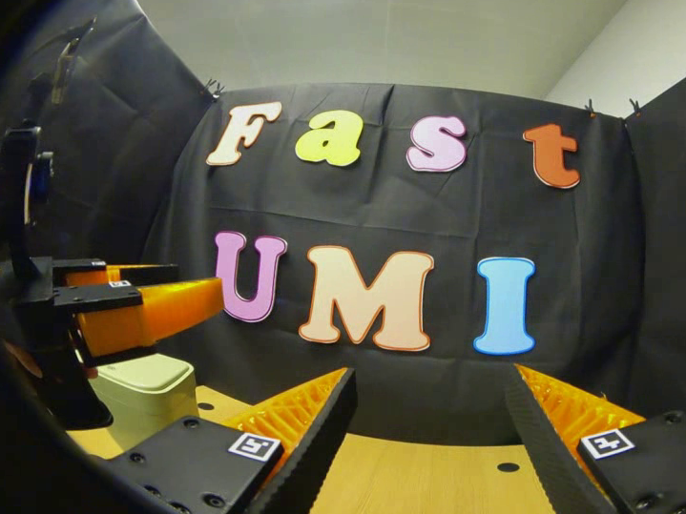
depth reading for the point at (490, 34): 1464 mm.
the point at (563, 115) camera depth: 810 mm.
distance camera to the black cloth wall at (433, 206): 829 mm.
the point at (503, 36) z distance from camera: 1438 mm.
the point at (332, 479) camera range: 537 mm.
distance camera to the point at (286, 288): 891 mm.
